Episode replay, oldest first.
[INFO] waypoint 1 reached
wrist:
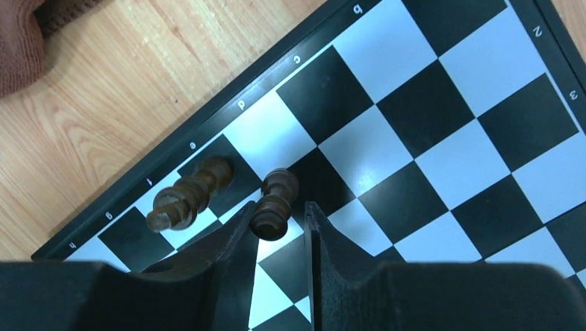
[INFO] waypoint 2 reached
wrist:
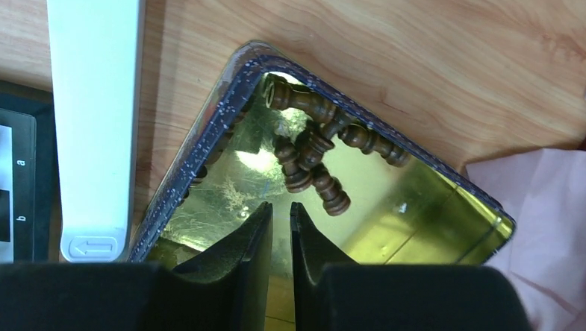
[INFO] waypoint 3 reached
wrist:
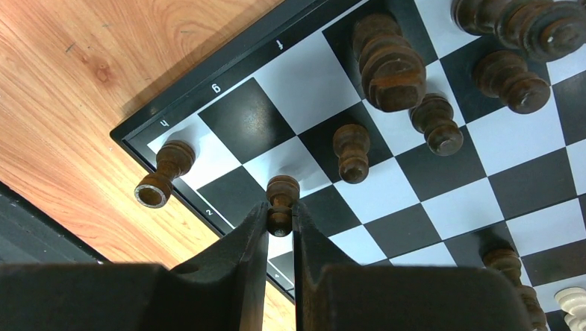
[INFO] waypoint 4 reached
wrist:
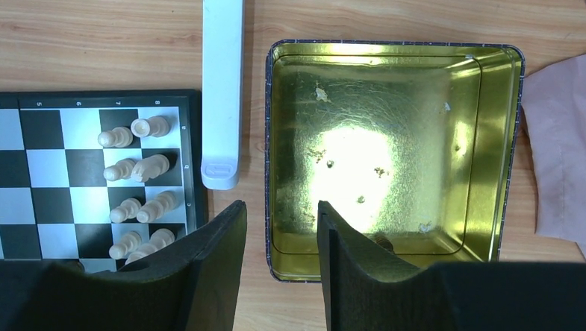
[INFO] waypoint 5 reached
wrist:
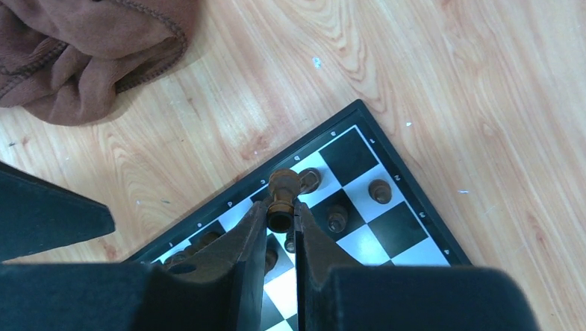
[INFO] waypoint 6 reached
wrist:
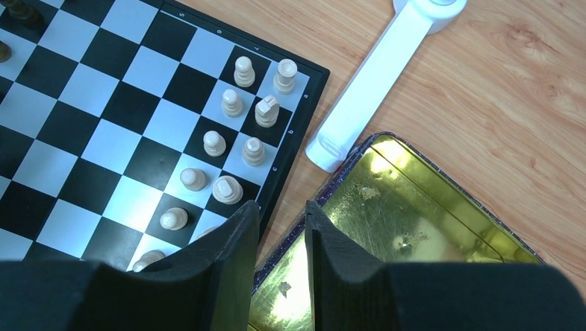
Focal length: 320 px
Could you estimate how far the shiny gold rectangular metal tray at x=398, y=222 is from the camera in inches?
10.4 inches
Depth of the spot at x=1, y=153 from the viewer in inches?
8.7 inches
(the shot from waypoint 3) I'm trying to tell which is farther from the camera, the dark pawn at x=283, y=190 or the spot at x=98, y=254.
the spot at x=98, y=254
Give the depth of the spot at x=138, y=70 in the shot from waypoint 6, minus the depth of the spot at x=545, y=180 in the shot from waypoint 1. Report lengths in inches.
3.8 inches
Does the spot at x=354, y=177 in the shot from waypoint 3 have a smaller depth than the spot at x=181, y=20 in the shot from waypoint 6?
yes
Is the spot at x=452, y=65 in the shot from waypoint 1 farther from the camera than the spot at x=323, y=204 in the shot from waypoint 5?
no
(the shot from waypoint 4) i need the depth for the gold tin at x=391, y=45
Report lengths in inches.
8.4 inches
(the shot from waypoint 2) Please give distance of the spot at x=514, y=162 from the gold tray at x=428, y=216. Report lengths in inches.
2.6 inches
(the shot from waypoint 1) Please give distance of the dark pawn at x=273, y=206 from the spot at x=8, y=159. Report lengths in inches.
6.7 inches
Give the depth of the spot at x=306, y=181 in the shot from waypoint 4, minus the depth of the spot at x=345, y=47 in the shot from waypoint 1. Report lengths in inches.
5.4 inches
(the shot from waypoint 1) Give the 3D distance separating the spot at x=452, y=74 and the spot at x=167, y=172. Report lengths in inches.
5.4 inches
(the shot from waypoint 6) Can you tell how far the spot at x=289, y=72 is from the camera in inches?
8.9 inches
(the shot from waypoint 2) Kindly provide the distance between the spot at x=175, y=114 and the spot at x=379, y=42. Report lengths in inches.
4.3 inches
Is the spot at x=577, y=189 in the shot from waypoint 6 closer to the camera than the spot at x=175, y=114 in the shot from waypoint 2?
no
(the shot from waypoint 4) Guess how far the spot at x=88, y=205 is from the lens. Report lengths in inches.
10.5 inches
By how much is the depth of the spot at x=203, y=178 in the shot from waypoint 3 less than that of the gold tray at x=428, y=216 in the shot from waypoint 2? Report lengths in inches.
2.6 inches
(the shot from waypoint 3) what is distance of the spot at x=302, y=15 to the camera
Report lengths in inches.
4.5 inches
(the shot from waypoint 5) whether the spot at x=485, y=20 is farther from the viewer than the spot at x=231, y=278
yes
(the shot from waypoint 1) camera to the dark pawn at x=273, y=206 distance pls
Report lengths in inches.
4.7 inches
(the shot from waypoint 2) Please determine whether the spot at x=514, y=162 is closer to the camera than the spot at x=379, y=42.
no
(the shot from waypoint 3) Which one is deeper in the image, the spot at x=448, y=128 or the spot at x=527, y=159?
the spot at x=527, y=159
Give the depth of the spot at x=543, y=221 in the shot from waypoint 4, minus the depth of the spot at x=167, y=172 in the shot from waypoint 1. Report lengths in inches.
4.5 inches
